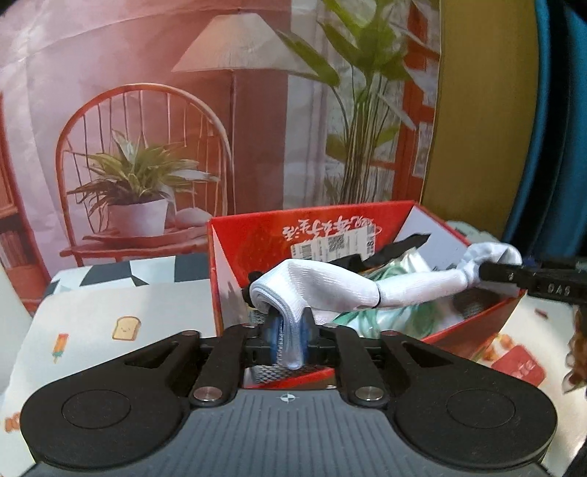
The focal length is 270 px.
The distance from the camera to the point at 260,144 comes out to 21.3 inches.
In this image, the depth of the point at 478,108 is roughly 20.4 inches.
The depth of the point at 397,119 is 22.4 inches.
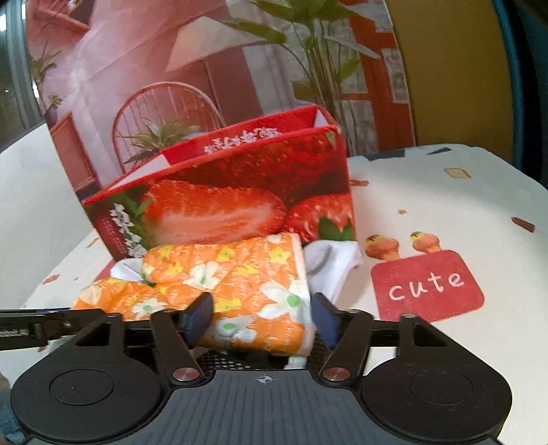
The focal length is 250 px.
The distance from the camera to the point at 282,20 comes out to 18.1 inches.
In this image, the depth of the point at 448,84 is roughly 16.0 inches.
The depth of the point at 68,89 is 24.0 inches.
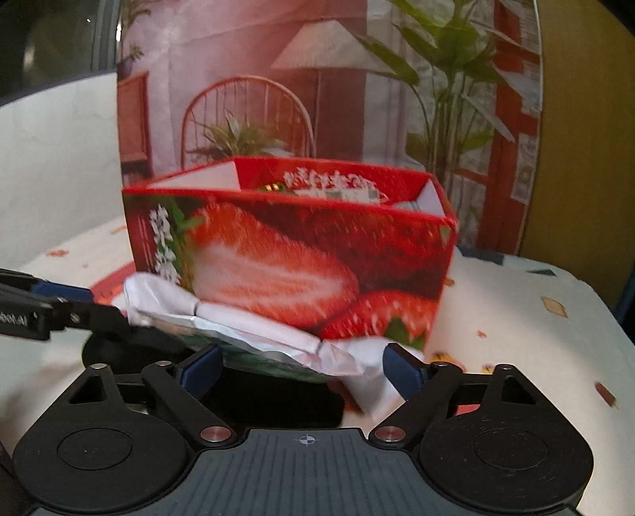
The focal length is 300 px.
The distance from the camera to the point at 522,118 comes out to 16.7 inches.
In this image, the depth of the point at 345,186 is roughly 15.8 inches.
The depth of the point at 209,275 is 10.1 inches.
